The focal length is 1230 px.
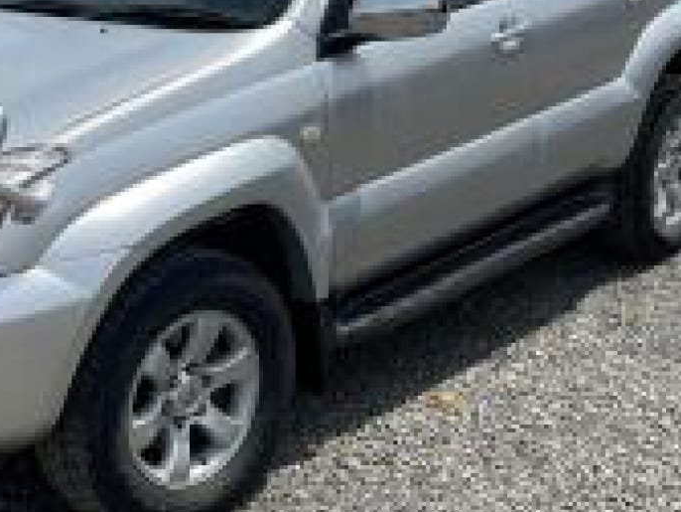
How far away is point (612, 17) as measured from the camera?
4671mm

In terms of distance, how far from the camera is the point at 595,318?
483 cm

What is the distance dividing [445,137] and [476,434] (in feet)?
3.02

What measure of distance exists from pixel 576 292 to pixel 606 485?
1.55 m

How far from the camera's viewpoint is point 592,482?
144 inches

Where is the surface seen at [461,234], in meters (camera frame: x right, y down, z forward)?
(0.39, -0.07, 4.11)

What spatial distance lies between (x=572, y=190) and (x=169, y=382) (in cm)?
212

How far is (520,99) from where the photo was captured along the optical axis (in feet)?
13.9

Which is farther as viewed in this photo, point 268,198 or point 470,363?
point 470,363

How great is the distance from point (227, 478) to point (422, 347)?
1361 mm

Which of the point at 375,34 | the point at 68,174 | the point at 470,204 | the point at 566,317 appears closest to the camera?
the point at 68,174

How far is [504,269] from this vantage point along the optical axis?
4.26 m

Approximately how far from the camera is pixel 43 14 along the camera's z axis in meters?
3.81

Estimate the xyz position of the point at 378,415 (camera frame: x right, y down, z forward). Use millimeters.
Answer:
(117, 507, 4014)

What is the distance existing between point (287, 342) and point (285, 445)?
521mm

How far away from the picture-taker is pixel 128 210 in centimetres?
288

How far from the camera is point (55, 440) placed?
294 cm

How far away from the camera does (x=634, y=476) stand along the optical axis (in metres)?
3.69

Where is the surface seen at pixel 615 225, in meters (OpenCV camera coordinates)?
(1.10, -0.13, 5.15)

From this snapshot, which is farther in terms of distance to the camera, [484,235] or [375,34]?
[484,235]

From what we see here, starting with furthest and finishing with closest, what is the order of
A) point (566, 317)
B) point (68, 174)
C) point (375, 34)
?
point (566, 317) → point (375, 34) → point (68, 174)

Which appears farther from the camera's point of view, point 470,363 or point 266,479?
point 470,363

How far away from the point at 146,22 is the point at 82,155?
81 centimetres
